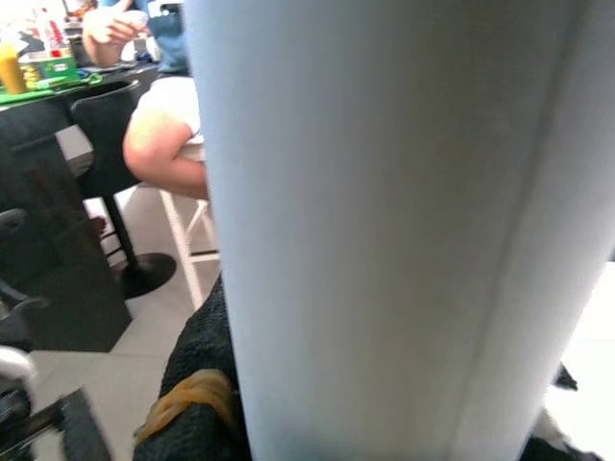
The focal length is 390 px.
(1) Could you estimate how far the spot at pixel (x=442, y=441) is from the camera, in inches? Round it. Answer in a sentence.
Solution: The spot at pixel (x=442, y=441) appears at a camera distance of 2 inches.
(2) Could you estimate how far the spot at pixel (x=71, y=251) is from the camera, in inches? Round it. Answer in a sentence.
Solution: The spot at pixel (x=71, y=251) appears at a camera distance of 36 inches.
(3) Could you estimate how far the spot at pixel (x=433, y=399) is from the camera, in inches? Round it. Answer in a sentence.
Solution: The spot at pixel (x=433, y=399) appears at a camera distance of 2 inches.
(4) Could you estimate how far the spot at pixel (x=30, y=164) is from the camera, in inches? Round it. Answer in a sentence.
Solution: The spot at pixel (x=30, y=164) appears at a camera distance of 35 inches.
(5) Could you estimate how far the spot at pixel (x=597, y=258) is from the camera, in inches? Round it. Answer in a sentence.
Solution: The spot at pixel (x=597, y=258) appears at a camera distance of 2 inches.
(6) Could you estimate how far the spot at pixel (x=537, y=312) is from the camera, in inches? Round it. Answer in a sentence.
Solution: The spot at pixel (x=537, y=312) appears at a camera distance of 2 inches.
